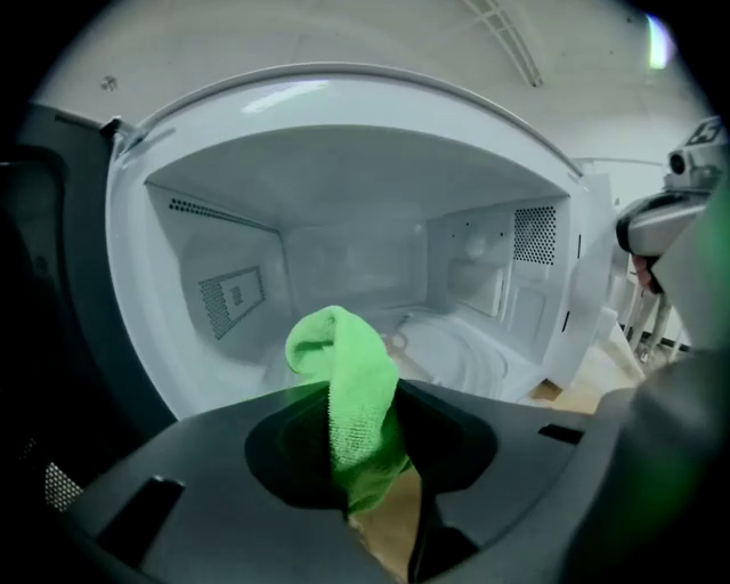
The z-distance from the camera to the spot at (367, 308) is 34.4 cm.
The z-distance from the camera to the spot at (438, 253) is 30.0 cm.
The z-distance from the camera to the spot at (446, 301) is 29.3 cm.
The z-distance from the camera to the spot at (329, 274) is 32.1 cm.
